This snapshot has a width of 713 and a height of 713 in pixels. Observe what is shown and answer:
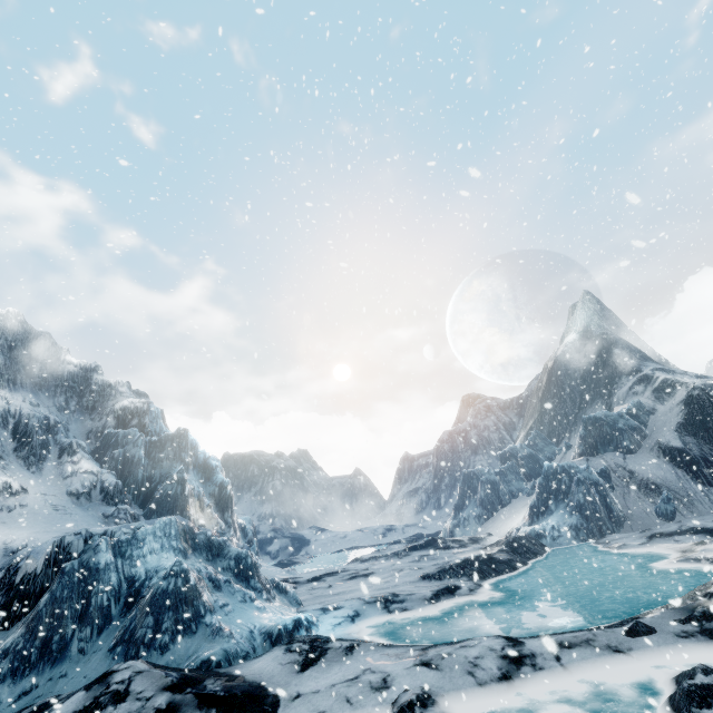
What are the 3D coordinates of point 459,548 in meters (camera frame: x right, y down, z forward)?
(8.41, 15.68, 29.09)

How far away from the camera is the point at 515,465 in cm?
4650

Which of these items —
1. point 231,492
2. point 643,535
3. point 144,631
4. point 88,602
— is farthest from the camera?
point 231,492

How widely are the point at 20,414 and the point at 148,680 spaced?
30.6 meters

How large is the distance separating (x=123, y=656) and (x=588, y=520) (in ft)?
97.5

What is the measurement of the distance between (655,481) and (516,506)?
13703mm

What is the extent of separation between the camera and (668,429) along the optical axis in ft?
107

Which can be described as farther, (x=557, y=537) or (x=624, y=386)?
(x=624, y=386)

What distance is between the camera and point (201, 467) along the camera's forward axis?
116ft

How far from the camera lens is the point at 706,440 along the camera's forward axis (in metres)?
29.6

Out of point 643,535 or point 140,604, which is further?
point 643,535

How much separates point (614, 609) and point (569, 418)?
43009 mm

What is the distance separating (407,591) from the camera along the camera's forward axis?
58.4 feet

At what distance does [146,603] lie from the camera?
13.0 metres

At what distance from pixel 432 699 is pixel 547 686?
250 cm

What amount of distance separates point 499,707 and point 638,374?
160ft

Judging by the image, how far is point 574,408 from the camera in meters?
50.4

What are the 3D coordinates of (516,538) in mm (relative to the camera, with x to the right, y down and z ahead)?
(11043, 12582, 24625)

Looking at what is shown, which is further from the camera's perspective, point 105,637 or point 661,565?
point 661,565

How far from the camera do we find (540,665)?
8344mm

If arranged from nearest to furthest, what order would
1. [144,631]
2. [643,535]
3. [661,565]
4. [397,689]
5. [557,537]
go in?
[397,689]
[144,631]
[661,565]
[643,535]
[557,537]

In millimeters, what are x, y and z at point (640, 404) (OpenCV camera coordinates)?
(29824, 5098, 37500)

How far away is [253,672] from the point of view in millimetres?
9617
